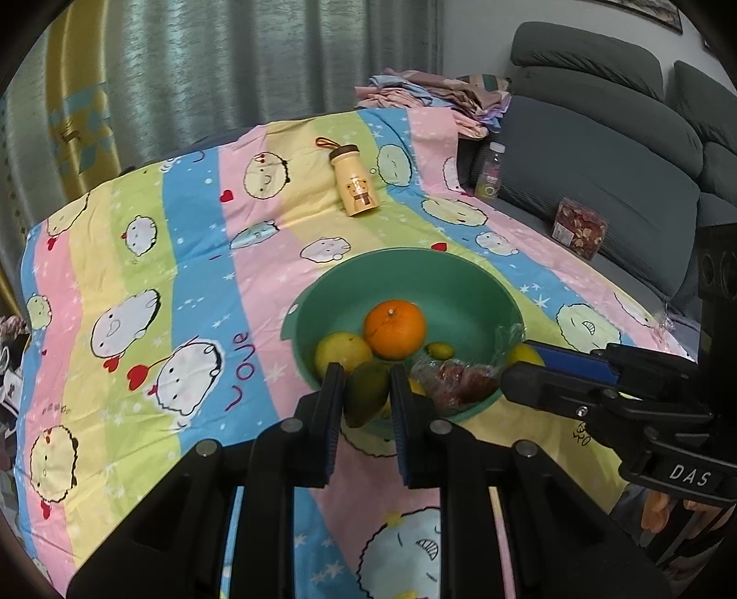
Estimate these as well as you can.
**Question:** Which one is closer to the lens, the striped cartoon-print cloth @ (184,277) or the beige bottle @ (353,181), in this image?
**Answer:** the striped cartoon-print cloth

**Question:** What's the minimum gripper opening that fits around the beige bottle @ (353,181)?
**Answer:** approx. 0.068m

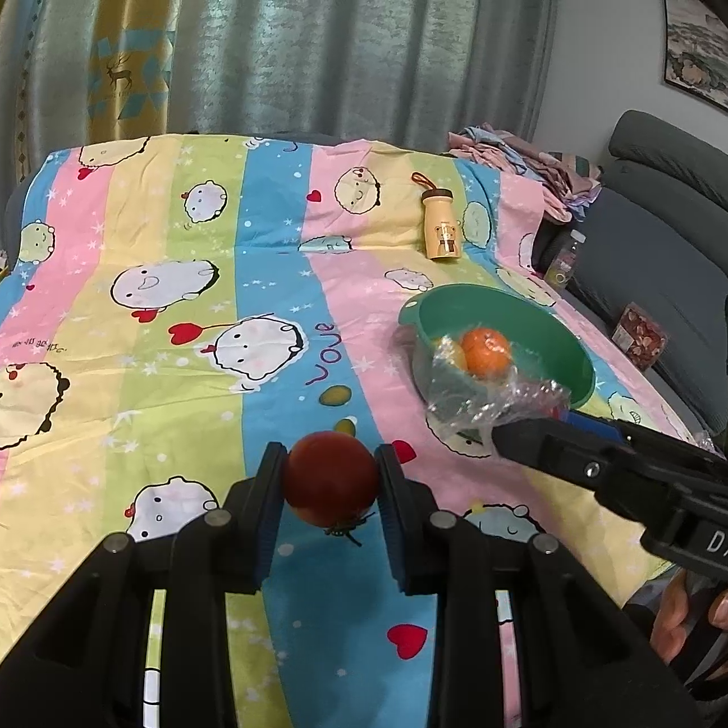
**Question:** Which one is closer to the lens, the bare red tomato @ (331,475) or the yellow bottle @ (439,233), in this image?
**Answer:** the bare red tomato

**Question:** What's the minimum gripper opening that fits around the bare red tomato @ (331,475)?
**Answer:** approx. 0.032m

